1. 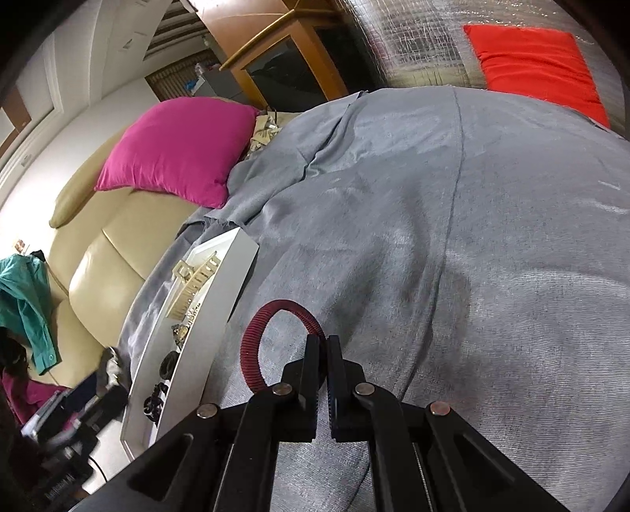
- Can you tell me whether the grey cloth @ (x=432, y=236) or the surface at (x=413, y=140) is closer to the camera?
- the grey cloth @ (x=432, y=236)
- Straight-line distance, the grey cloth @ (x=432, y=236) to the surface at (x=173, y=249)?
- 50.3 centimeters
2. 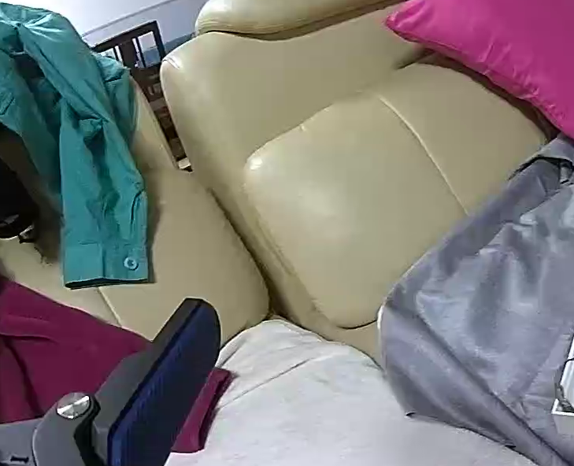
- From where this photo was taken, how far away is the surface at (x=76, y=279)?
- 59.7 centimeters
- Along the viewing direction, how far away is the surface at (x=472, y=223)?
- 62.5 centimeters
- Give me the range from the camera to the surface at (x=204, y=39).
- 75.8 centimeters
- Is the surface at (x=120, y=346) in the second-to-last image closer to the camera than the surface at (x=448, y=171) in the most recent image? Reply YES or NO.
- YES
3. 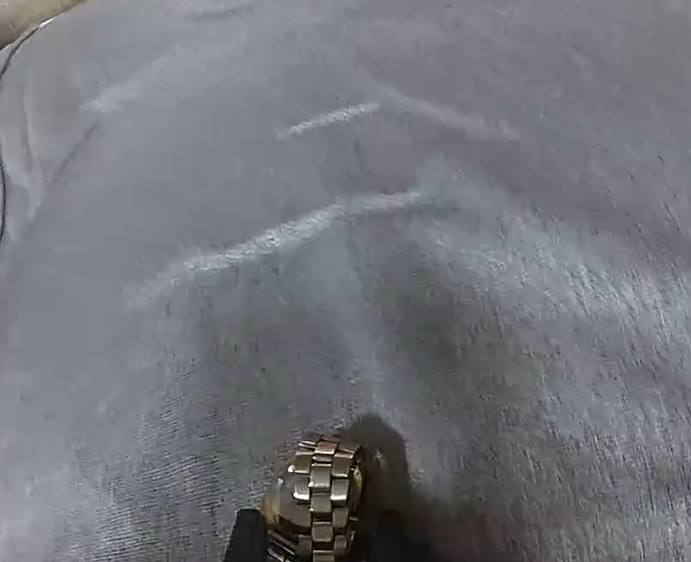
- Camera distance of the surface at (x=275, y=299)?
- 17.1 centimeters
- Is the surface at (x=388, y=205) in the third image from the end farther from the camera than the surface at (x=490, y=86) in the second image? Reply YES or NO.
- NO
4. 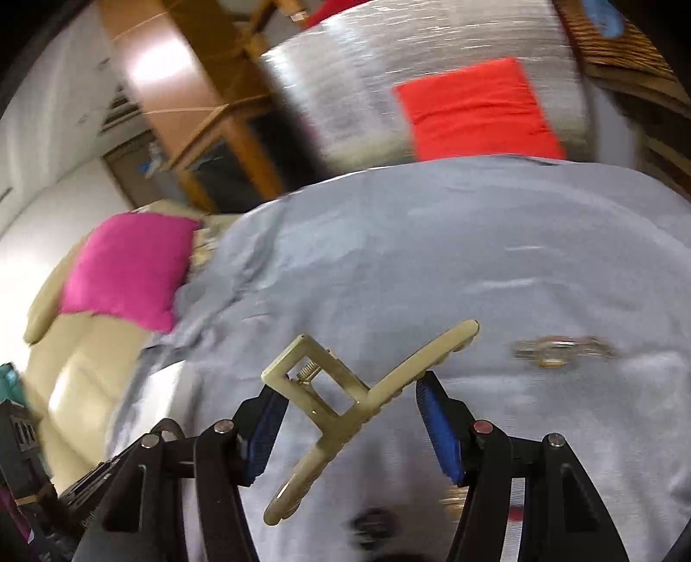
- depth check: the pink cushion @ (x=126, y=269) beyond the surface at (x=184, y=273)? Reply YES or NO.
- NO
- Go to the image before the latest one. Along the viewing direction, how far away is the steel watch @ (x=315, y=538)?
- 10.2 centimeters
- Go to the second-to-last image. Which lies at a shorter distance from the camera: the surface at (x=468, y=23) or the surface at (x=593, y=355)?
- the surface at (x=593, y=355)
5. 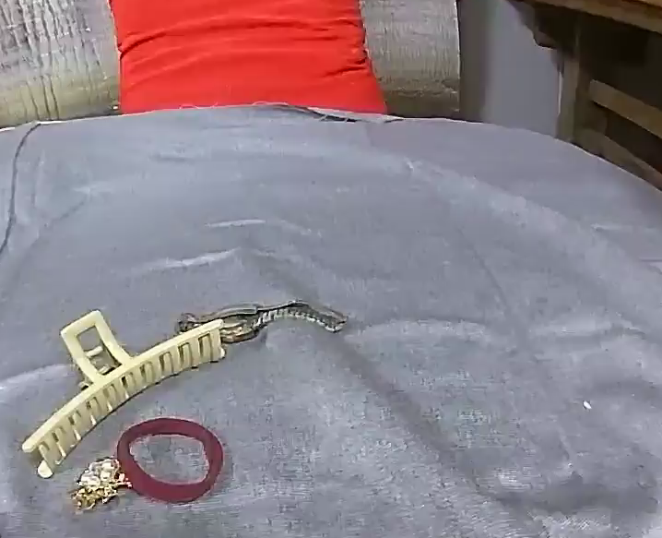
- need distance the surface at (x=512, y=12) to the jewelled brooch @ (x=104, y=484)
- 111.1 centimeters
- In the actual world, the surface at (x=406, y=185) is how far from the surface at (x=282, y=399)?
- 30.1 centimeters
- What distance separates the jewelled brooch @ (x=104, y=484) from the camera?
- 23.5 centimeters
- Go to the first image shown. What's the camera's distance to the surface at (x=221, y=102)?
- 50.2 centimeters
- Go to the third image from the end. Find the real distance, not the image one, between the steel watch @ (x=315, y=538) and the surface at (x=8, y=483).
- 15.5 centimeters
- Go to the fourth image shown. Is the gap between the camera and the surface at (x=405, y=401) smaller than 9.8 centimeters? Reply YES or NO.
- NO
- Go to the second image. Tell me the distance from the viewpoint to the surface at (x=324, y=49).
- 75.6 centimeters
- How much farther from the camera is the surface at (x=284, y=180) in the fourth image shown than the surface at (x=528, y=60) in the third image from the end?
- 64.0 centimeters
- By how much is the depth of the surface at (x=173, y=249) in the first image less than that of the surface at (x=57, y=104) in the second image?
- 20.1 centimeters
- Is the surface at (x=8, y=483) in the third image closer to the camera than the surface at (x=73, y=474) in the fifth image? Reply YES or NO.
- YES
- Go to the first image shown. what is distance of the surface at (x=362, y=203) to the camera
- 29.2 centimeters
